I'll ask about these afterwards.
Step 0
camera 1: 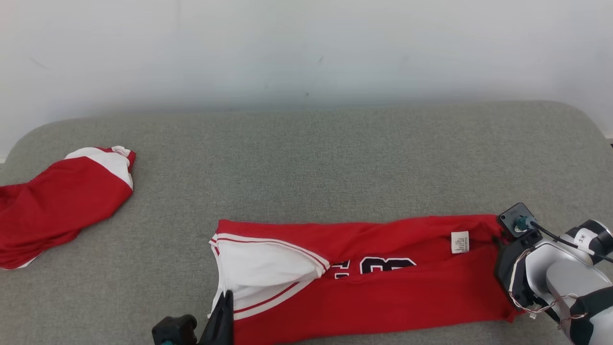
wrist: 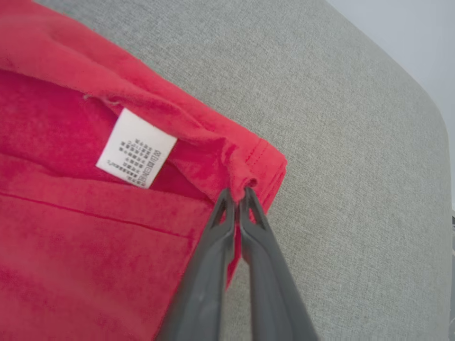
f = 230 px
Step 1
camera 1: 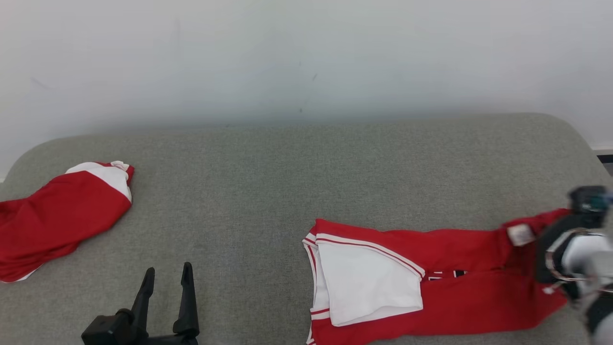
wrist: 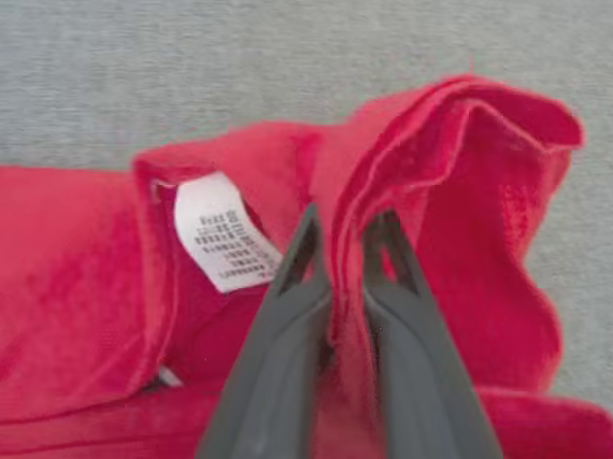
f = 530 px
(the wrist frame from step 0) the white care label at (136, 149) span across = 1.1 inches
